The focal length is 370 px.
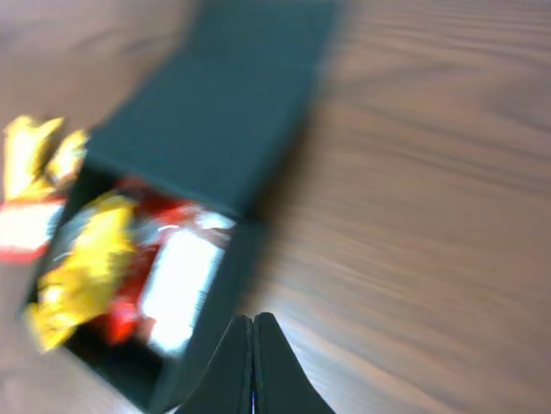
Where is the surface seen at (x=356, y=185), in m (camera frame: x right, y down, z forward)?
(0.073, -0.020, 0.348)

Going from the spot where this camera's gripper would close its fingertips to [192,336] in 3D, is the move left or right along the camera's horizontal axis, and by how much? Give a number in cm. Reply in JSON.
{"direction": "left", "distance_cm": 5.9}

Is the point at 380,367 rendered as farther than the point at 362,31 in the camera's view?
No

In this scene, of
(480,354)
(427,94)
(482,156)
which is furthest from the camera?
(427,94)

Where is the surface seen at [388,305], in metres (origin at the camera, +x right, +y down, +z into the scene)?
(0.095, 0.083, 0.322)

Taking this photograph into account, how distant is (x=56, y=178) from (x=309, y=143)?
1.169 feet

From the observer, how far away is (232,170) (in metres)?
0.319

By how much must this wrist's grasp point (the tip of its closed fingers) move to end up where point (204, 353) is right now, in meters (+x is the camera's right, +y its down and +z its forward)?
(-0.054, 0.092, 0.224)

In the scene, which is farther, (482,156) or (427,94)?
(427,94)

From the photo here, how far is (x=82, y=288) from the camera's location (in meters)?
0.338

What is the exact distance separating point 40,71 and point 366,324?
58.1cm

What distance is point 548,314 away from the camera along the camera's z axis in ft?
0.933

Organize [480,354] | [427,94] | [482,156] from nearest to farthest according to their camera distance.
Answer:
[480,354]
[482,156]
[427,94]

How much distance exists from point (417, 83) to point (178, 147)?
0.226m

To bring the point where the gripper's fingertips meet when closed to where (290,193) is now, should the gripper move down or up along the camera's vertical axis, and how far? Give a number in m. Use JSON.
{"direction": "up", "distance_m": 0.047}

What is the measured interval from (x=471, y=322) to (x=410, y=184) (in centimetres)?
11.9

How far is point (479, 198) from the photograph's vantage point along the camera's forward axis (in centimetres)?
31.2

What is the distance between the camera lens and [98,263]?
0.347 meters

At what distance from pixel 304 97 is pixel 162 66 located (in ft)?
0.621

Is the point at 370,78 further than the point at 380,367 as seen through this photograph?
Yes

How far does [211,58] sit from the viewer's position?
1.380 ft

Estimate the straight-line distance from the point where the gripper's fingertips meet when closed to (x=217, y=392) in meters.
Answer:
0.034

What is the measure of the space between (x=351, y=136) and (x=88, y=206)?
28.2 cm

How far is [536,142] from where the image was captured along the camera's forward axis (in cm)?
30.5

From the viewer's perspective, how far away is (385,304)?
12.72 inches

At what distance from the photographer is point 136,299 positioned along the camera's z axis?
1.209ft

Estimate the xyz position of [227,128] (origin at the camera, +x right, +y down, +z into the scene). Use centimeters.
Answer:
(-4.6, -7.5, 35.2)
